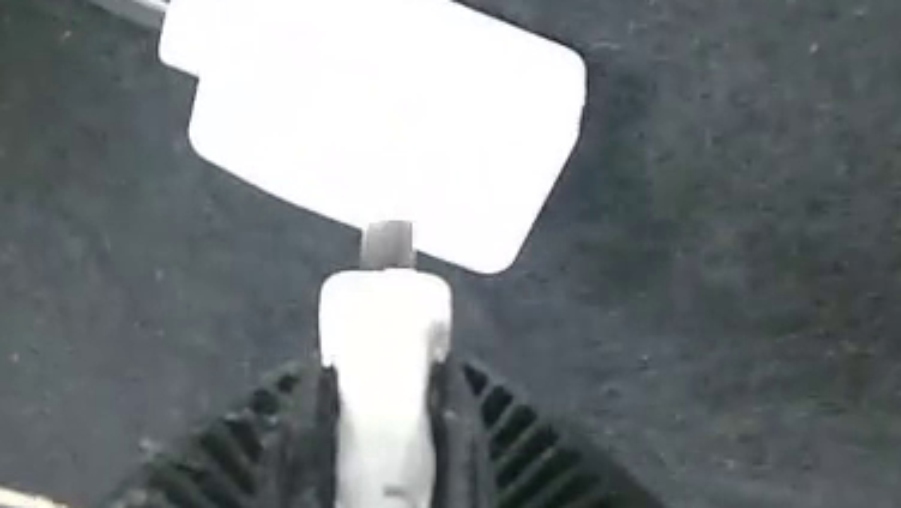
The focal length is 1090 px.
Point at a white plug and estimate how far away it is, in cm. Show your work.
Pixel: (367, 99)
Opposite edges: (166, 19), (557, 176)
Span in pixels = √((557 − 166)² + (176 − 19)²) = 421 px
Real span ≈ 6.0 cm
Depth = focal length × real span / span in pixels = 1090 × 6.0 / 421 = 15.5 cm
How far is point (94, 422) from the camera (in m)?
0.217
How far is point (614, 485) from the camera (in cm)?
10.6
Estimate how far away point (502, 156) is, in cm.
14.6
